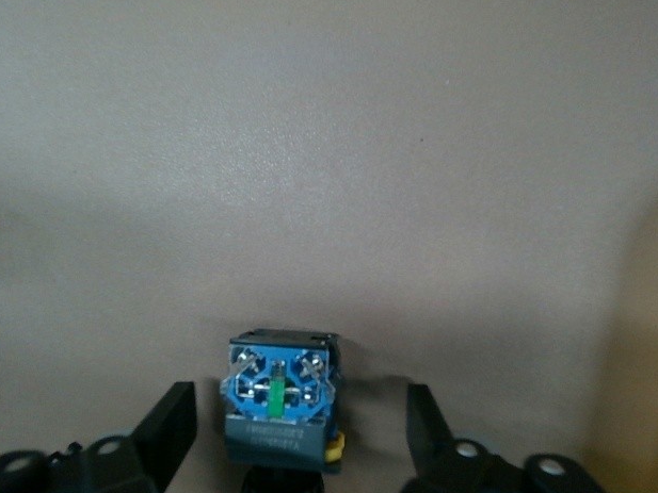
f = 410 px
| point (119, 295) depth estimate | 168 millimeters |
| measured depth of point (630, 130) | 145 millimeters |
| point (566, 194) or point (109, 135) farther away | Point (109, 135) |
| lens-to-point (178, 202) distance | 166 millimeters |
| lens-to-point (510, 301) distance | 149 millimeters |
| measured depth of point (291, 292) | 159 millimeters |
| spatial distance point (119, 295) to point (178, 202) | 45 millimeters |
